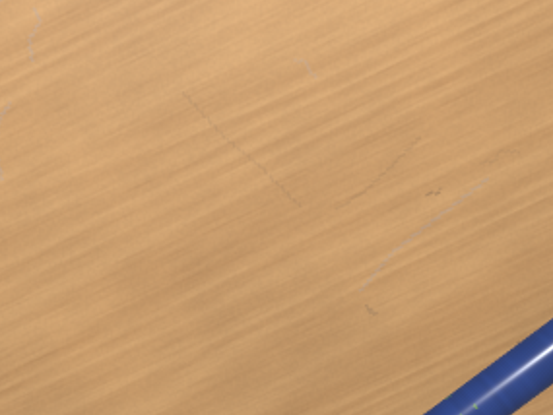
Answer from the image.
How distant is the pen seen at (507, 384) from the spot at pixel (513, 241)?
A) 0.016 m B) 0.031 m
B)
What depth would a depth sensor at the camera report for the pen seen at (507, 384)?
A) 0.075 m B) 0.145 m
B)
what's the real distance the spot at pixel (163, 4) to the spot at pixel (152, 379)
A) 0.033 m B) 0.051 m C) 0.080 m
C)
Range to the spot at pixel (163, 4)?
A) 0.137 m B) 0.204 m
A)
